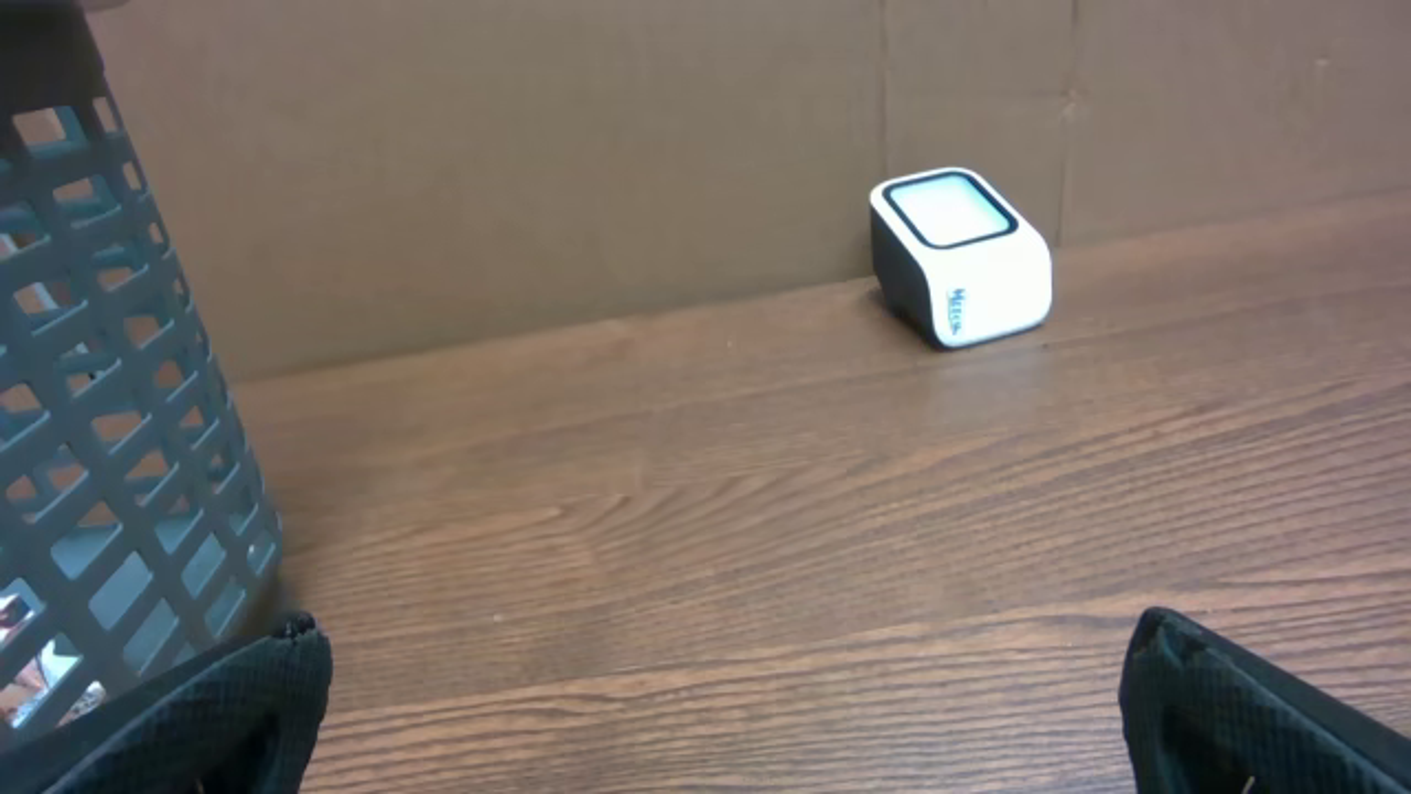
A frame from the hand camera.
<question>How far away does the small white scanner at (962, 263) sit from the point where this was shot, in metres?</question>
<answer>Roughly 0.465 m</answer>
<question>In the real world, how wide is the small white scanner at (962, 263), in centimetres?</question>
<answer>Roughly 11.1 cm</answer>
